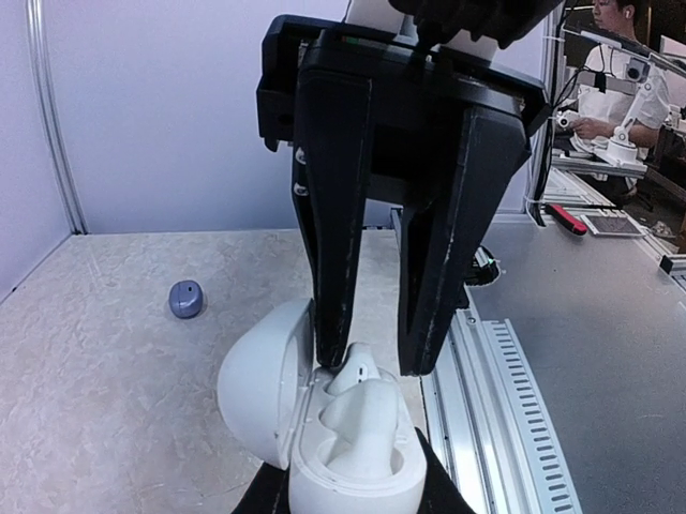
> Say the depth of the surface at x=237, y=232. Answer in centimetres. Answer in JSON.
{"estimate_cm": 67.7}
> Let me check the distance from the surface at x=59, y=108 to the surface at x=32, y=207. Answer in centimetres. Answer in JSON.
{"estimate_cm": 22.4}
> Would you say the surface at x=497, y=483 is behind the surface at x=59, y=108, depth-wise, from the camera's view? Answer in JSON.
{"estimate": false}
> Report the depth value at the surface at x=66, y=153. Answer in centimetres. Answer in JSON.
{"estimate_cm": 67.9}
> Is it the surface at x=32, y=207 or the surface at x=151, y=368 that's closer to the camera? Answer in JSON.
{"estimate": "surface at x=151, y=368"}
